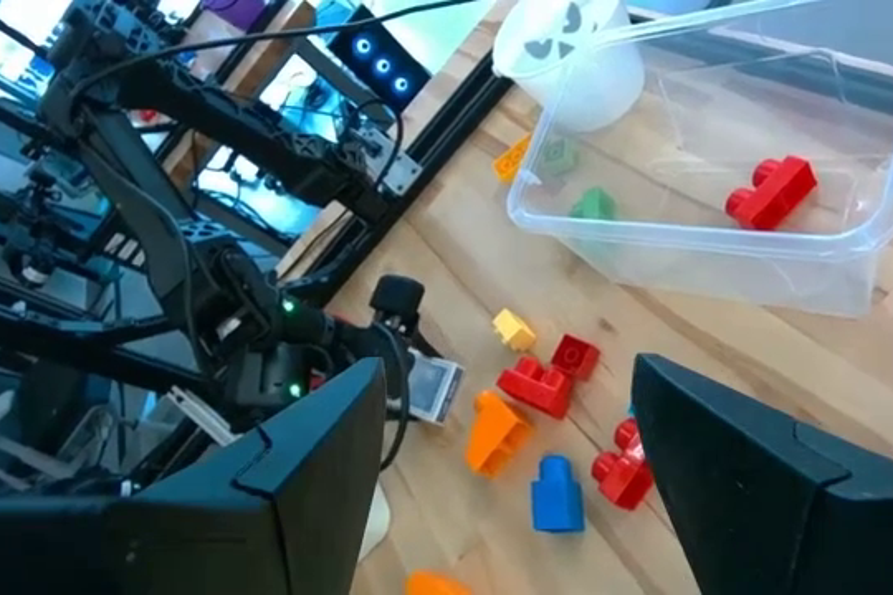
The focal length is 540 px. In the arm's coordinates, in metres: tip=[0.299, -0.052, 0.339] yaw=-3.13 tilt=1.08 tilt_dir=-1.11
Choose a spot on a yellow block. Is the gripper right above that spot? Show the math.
Yellow block: pixel (510, 328)
Where the gripper would land: (827, 552)
Error right in the picture ≈ -0.207 m
Error up in the picture ≈ 0.213 m
Picture right, in the arm's axes = (cos(yaw), sin(yaw)) = (cos(-3.13), sin(-3.13)) = (-1.000, -0.012)
Picture up, in the arm's axes = (-sin(yaw), cos(yaw)) = (0.012, -1.000)
Move = error right × picture right + error up × picture up = -0.207 × (-1.000, -0.012) + 0.213 × (0.012, -1.000) = (0.210, -0.211) m
Target = tip + move = (0.299, -0.052) + (0.210, -0.211) = (0.509, -0.263) m
Length of the move = √(0.210² + (-0.211)²) = 0.298 m
Lined up (within 0.02 m)? 0.298 ≥ 0.02, so no
